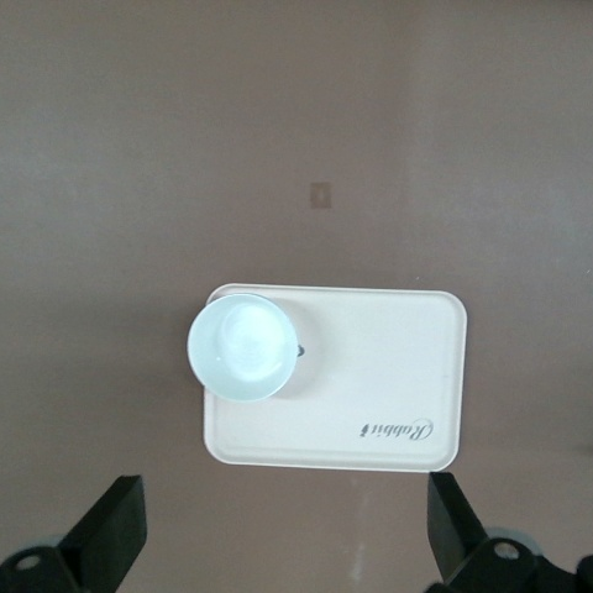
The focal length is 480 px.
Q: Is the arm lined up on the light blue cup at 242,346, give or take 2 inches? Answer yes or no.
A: no
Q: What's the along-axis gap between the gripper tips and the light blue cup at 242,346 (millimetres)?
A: Estimated 389 millimetres.
